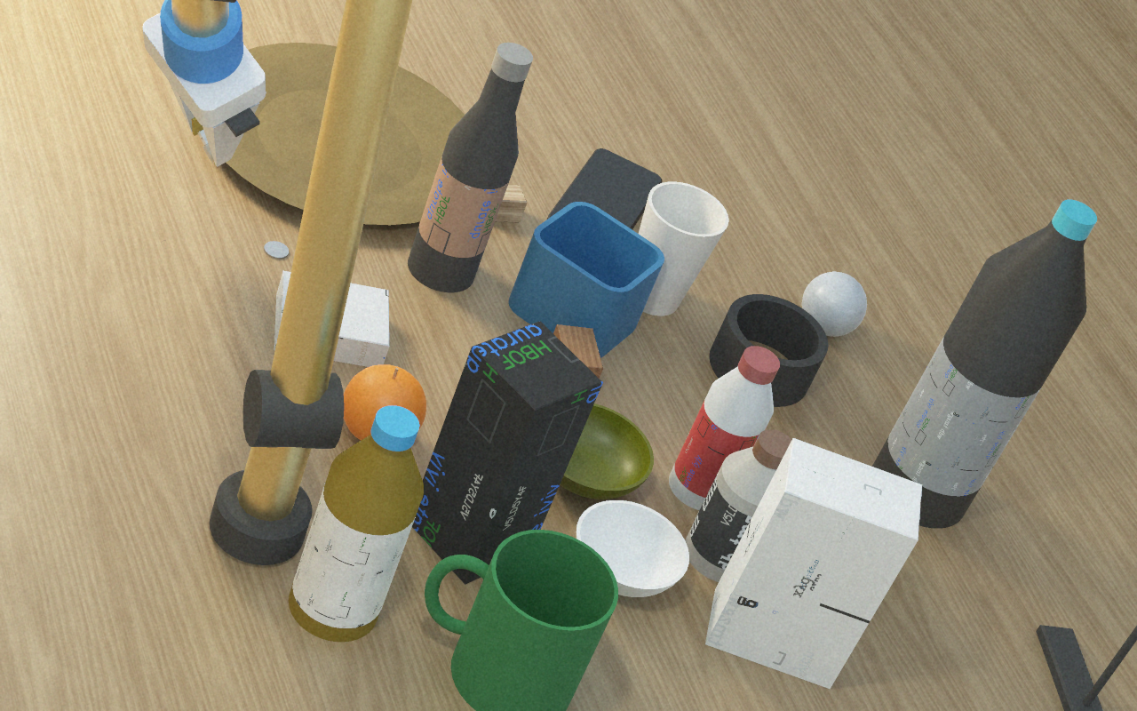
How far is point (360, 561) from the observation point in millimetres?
1456

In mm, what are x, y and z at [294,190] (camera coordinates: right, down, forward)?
(-238, -143, 1855)

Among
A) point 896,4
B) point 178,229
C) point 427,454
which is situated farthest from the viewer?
point 896,4

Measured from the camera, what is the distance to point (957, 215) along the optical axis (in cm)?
217.1

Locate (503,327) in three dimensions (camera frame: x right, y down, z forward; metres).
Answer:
(-0.056, -0.024, 1.822)

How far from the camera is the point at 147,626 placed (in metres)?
1.470

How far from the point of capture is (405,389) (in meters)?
1.638

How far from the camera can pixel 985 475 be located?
1.775m

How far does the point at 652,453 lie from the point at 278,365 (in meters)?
0.378

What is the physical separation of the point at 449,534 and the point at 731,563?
0.219 metres

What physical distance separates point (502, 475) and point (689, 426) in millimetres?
320

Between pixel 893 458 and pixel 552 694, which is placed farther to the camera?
pixel 893 458

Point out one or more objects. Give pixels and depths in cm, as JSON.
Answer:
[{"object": "ball", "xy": [835, 302], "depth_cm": 191.2}, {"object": "cup", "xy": [679, 239], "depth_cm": 183.0}]

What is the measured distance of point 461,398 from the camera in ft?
5.011

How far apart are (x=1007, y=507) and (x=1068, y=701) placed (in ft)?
0.732

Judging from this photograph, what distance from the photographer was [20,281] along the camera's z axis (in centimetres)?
168.5

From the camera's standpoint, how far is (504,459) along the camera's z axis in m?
1.512

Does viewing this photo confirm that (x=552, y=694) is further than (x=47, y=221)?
No
